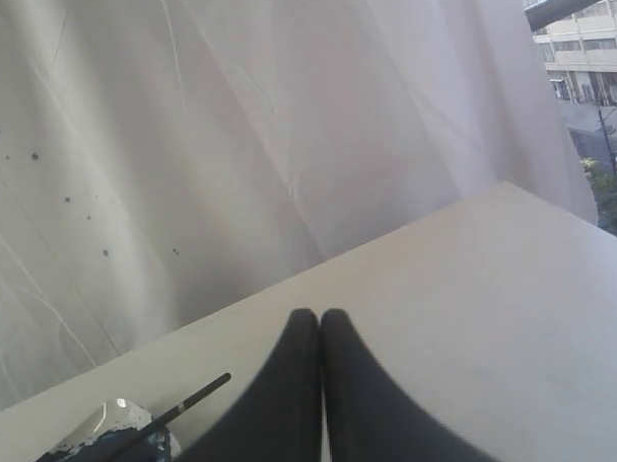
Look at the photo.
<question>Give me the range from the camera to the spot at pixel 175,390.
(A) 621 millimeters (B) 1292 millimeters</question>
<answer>A</answer>
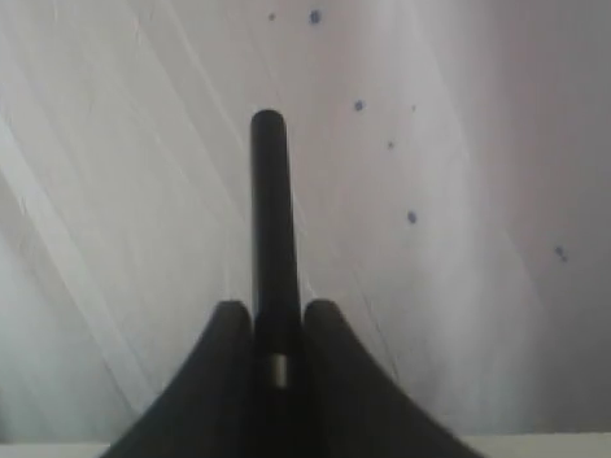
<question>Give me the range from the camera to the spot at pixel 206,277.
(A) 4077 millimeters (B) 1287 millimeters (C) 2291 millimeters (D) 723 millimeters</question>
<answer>D</answer>
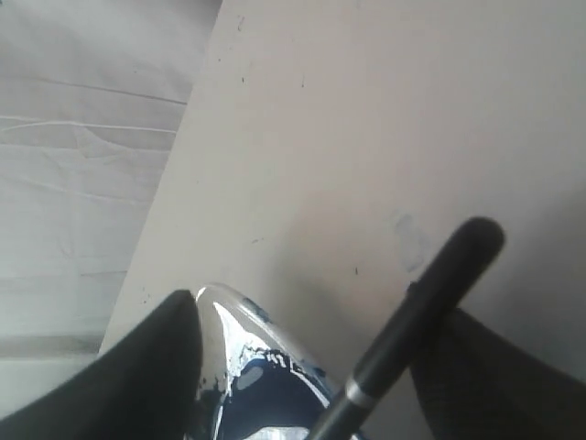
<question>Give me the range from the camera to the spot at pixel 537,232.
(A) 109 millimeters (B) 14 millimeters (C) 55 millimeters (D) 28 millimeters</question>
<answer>A</answer>
